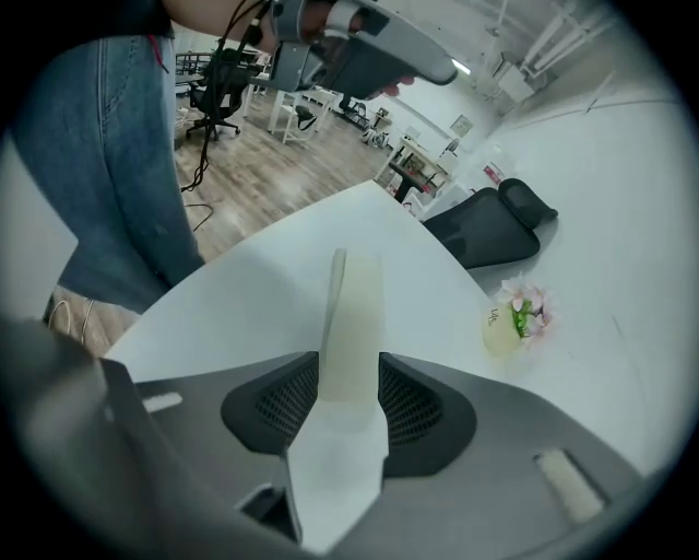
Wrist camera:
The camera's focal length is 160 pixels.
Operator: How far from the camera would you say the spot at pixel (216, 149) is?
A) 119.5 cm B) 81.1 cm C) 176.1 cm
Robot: A
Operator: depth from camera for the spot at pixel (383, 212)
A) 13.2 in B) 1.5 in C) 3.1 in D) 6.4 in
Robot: A
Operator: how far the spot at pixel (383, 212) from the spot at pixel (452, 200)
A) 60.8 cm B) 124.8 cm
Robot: B
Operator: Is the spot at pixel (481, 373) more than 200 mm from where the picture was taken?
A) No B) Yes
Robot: B
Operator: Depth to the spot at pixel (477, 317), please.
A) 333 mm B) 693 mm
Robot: A
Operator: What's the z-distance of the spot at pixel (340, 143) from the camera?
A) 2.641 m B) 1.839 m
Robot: A
